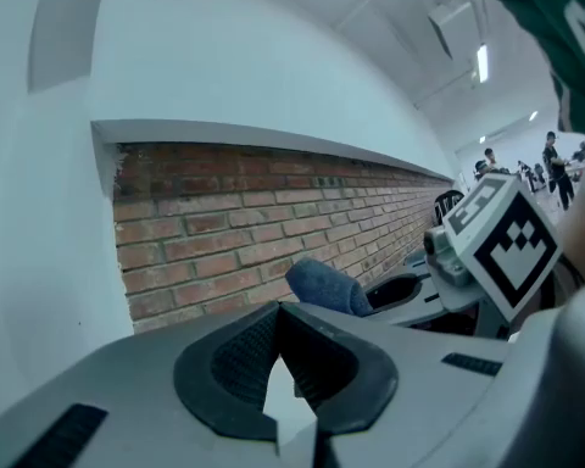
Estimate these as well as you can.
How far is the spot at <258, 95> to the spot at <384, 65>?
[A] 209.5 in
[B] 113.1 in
[B]
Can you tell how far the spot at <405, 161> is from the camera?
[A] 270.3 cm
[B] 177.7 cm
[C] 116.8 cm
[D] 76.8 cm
[C]
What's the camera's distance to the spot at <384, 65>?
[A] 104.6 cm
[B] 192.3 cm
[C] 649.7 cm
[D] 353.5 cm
[B]
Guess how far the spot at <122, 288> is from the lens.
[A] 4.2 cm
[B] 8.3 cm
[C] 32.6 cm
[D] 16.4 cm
[C]
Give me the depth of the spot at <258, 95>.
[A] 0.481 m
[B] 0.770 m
[A]
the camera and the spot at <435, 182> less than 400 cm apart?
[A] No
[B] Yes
[B]
